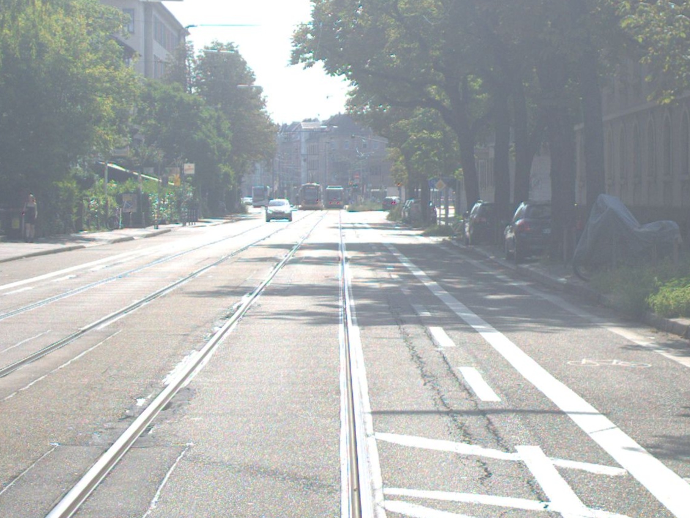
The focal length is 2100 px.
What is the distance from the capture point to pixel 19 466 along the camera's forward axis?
12.1m

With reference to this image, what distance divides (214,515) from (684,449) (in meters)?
3.92

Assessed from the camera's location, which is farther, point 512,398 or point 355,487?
point 512,398

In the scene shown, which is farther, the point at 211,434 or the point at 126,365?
the point at 126,365

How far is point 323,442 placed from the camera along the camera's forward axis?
1322 cm

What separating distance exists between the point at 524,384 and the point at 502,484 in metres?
6.25

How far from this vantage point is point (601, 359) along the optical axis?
20806 millimetres

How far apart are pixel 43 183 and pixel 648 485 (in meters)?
68.9

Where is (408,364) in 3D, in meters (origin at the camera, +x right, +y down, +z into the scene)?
(0.60, 0.98, 19.78)

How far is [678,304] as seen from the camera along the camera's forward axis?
1022 inches

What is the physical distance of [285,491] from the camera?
11038mm

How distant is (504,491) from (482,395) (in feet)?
19.4

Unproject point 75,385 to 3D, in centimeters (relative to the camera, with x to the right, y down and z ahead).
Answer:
(-220, 102, 1712)

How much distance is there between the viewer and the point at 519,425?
46.6 ft

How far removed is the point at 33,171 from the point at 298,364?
58124 mm

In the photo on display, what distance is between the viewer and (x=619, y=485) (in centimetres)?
1130

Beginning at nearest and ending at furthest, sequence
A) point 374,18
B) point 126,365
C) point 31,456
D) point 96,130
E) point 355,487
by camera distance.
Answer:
point 355,487
point 31,456
point 126,365
point 374,18
point 96,130

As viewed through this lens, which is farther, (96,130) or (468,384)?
(96,130)

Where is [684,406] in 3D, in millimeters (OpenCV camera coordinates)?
(2579, 1117, 15973)

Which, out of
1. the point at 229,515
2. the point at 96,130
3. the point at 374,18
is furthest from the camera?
the point at 96,130

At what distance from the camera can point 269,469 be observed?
11880 millimetres

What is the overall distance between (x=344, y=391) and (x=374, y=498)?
5.84m

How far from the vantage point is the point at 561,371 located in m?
19.1
